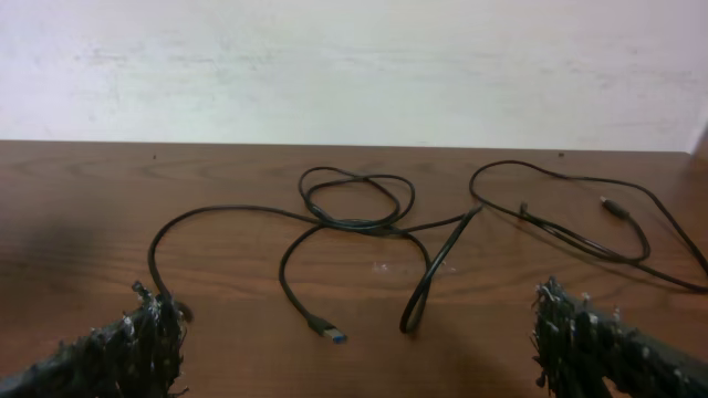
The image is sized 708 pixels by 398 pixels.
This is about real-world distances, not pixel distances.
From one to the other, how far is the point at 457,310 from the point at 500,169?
0.993 feet

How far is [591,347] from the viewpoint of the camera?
2.85 inches

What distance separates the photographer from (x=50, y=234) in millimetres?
400

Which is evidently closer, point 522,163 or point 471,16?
point 471,16

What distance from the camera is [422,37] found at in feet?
1.743

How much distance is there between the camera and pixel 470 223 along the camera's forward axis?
420 mm

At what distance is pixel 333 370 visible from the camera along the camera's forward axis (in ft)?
0.858

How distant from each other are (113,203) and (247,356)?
31.0 cm

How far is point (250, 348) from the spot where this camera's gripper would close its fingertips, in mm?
215

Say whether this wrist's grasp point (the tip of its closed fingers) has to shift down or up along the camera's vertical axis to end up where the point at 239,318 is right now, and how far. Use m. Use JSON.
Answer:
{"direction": "down", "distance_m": 0.068}

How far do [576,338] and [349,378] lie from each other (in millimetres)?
211

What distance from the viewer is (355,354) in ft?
0.896

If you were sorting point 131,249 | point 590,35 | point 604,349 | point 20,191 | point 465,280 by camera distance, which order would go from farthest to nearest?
point 590,35 > point 20,191 > point 131,249 > point 465,280 > point 604,349

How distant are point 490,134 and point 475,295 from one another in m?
0.368

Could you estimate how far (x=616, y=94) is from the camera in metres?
0.571

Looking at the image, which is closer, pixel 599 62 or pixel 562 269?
pixel 562 269

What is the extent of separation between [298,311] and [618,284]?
0.301 metres

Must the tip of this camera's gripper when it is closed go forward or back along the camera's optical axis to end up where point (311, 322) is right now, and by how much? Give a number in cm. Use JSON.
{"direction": "forward", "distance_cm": 20.1}

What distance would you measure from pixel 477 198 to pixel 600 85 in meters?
0.306

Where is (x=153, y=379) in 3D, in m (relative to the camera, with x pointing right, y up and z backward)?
(-0.045, -0.042, -0.082)

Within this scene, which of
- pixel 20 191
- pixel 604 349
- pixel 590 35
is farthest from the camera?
pixel 590 35

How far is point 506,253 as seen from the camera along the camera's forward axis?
375 millimetres

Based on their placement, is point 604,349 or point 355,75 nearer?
point 604,349

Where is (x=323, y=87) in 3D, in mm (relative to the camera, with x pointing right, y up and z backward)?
(-43, 175, -572)

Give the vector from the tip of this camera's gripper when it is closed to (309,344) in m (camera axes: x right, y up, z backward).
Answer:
(-0.032, -0.080, -0.186)

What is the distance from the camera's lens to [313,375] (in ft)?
0.847

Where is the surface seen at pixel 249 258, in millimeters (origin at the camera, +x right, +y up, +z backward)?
(-104, -62, -368)
